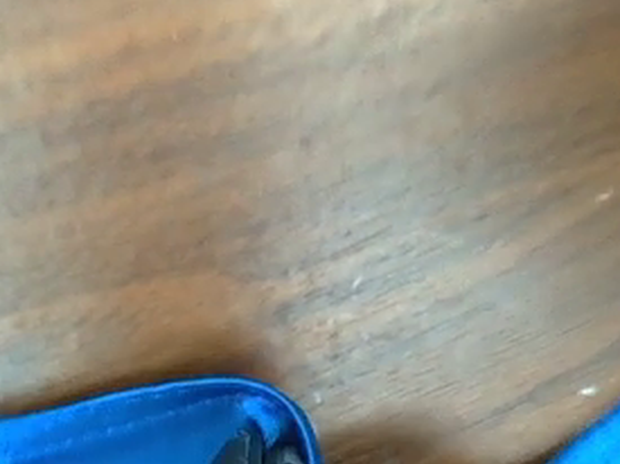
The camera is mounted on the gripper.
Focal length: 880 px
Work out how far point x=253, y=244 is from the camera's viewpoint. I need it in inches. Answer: About 6.1 in.
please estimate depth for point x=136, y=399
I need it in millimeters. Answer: About 154 mm.
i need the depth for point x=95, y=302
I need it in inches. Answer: It's 6.0 in away.
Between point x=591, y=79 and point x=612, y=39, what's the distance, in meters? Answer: Looks like 0.008 m.
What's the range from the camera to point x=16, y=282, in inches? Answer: Somewhere near 5.9 in.
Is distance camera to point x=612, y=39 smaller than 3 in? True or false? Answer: false
